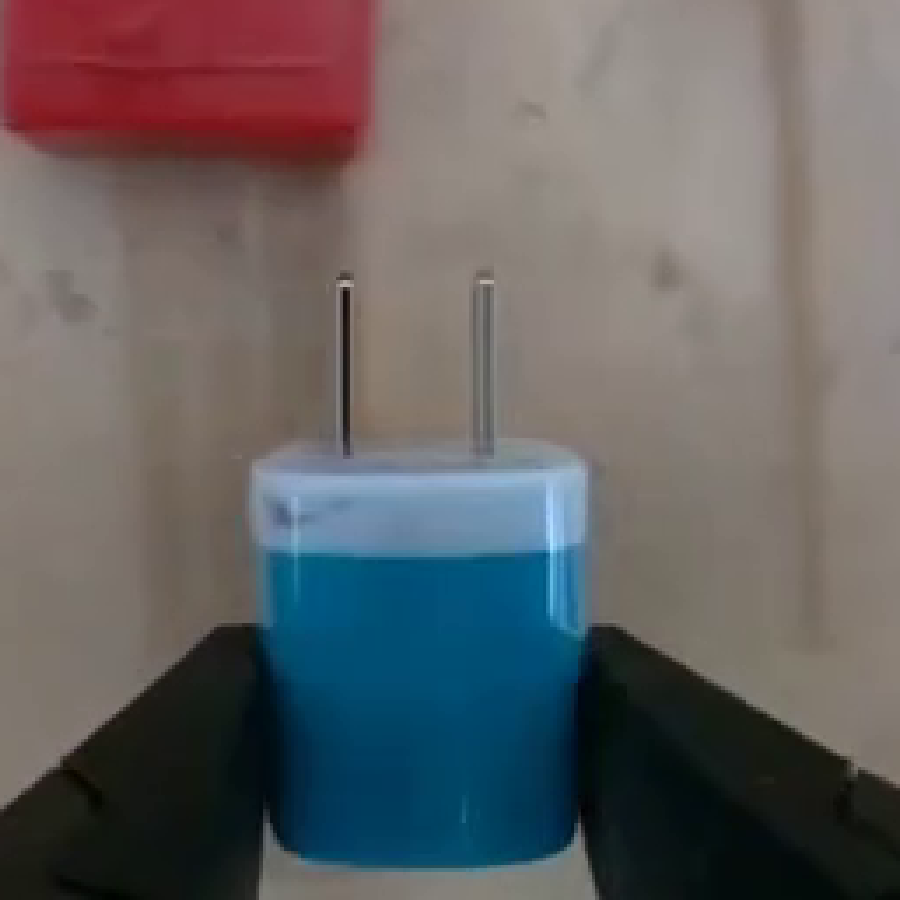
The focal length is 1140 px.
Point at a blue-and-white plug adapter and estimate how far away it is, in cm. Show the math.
Position in the image: (418, 537)
Endpoints: (264, 570), (586, 570)
Size in the image = 586 - 264 = 322 px
Actual size: about 2.7 cm
Distance = focal length * actual size / size in the image = 1140 * 2.7 / 322 = 9.6 cm
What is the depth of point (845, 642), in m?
0.119
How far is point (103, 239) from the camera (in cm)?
11.7
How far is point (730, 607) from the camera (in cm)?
11.9
